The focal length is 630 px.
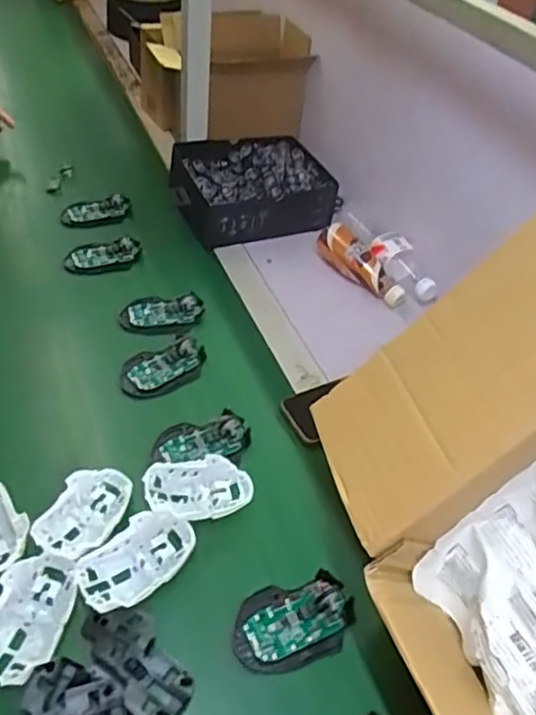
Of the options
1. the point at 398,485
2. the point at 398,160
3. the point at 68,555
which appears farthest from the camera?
the point at 398,160

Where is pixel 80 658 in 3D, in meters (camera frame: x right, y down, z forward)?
(-0.162, 0.260, 0.563)

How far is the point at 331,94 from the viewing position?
119.2 cm

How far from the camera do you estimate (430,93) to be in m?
1.184

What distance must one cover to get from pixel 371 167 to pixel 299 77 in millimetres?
258

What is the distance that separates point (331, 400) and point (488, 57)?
2.750ft

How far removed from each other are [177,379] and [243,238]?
305mm

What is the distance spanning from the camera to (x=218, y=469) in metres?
0.691

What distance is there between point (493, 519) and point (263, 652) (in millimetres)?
235

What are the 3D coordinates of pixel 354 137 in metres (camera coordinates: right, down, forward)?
(0.177, -0.447, 1.264)

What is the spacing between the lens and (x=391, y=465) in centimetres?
53.7

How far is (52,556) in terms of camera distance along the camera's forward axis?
0.603 metres

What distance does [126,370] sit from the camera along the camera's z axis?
31.87 inches

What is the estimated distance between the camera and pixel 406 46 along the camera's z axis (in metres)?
1.101

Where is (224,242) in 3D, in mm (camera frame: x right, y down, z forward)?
(-69, -183, 997)

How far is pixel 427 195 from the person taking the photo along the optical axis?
4.359ft

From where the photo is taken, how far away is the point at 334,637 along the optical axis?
600 mm

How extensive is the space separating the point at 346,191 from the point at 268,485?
0.814 m

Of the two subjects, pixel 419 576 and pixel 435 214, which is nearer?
pixel 419 576

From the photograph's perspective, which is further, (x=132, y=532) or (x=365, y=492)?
(x=132, y=532)

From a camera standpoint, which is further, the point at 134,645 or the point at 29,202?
the point at 29,202

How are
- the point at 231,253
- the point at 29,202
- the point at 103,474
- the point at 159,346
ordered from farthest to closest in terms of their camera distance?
the point at 29,202, the point at 231,253, the point at 159,346, the point at 103,474

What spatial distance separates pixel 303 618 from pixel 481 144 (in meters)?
1.003
